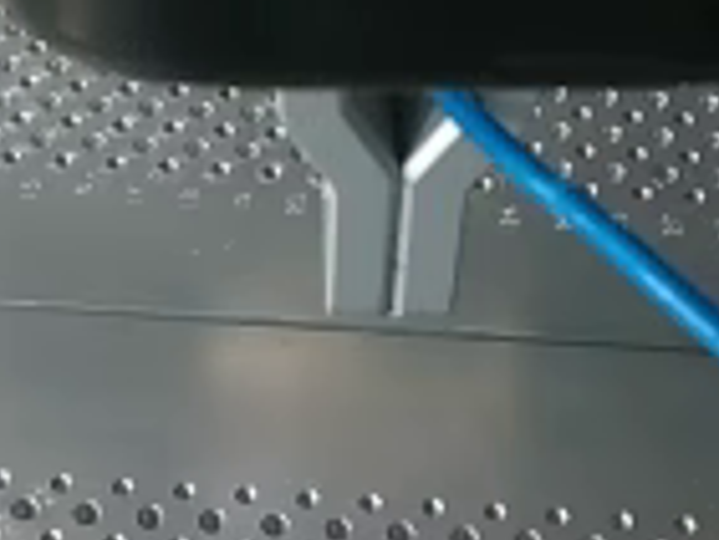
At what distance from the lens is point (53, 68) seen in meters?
0.614

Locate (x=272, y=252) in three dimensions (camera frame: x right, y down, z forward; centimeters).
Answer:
(-3.1, -0.6, 56.0)

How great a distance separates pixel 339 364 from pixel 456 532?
0.238 ft

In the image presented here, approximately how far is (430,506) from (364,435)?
3.2 centimetres

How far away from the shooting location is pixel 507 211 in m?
0.581

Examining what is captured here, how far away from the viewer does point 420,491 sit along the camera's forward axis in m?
0.504

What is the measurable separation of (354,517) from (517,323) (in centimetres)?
9.7

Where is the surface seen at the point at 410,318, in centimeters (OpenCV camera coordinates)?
(1.8, 1.7, 54.3)

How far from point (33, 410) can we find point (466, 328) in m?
0.152

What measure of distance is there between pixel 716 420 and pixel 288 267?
15.6 cm

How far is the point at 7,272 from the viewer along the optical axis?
0.547 metres

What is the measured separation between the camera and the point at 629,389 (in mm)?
534

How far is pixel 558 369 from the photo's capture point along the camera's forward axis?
1.761 ft

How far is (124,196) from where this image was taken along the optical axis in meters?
0.573

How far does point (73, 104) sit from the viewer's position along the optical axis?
60.0cm

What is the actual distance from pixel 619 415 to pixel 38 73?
263 millimetres

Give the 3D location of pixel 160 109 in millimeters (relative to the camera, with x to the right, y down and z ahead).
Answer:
(-78, -63, 602)

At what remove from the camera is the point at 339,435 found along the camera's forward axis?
514mm
